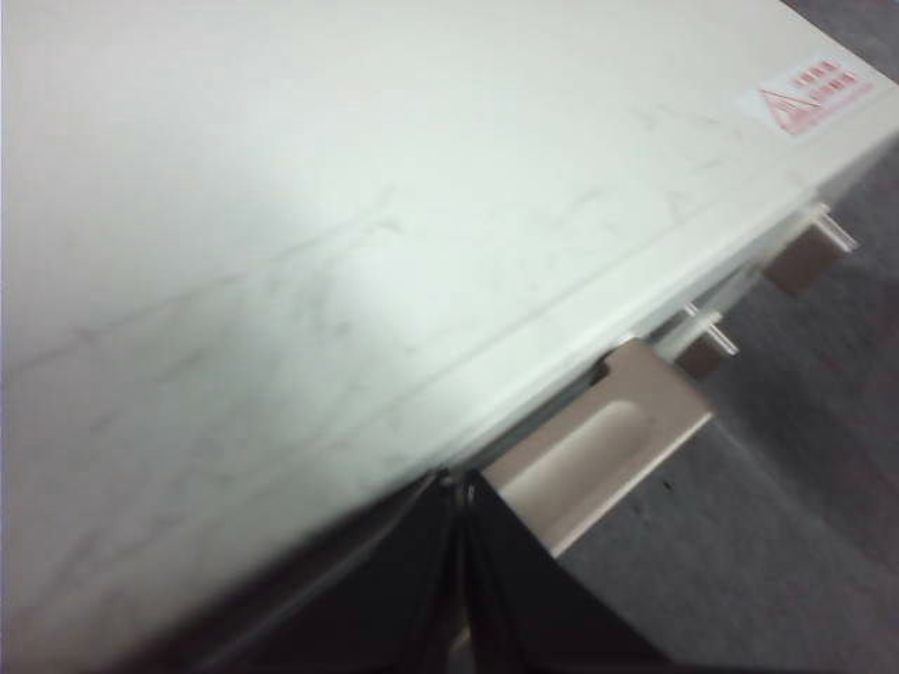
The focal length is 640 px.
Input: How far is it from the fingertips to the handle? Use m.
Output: Approximately 0.032m
